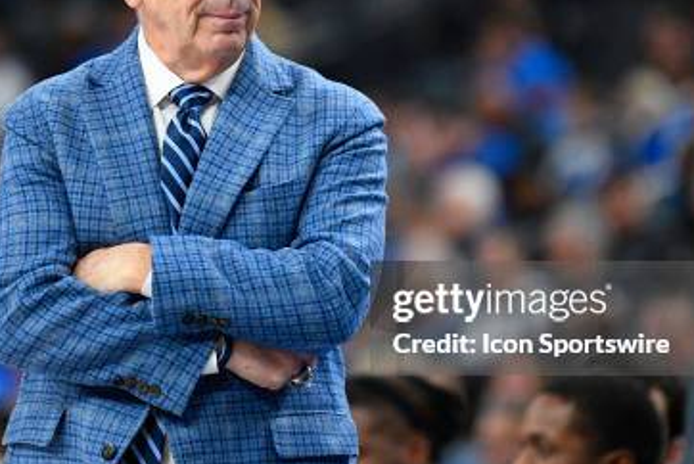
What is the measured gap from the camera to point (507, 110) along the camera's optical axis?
75.4 ft

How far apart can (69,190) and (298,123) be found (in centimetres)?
38

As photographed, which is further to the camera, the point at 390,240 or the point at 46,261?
the point at 390,240

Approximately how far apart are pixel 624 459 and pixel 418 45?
1846 cm

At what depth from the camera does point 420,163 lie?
22.2 meters

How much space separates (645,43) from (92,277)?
697 inches

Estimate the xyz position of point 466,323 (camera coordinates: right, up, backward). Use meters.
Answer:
(0.25, -0.19, -9.21)

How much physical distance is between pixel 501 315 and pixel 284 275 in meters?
2.64

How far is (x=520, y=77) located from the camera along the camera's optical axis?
78.5ft

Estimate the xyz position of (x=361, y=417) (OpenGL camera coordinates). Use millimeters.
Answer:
(30, -389, -9272)

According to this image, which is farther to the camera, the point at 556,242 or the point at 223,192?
the point at 556,242

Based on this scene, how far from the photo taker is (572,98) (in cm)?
2275

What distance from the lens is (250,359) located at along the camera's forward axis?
265 inches

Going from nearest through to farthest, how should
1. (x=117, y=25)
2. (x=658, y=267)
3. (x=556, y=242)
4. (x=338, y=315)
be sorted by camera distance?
(x=338, y=315) < (x=658, y=267) < (x=556, y=242) < (x=117, y=25)

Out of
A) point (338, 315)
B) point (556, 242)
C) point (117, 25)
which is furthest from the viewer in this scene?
point (117, 25)

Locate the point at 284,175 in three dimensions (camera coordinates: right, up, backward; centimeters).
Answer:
(-10, 9, -693)

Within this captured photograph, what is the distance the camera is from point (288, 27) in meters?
28.5

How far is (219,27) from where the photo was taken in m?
6.92

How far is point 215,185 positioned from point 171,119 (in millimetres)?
243

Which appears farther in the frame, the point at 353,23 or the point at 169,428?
the point at 353,23

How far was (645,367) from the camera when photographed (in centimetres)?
919

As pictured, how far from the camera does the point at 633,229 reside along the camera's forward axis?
18918mm

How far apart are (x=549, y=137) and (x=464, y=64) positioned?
3.79 metres
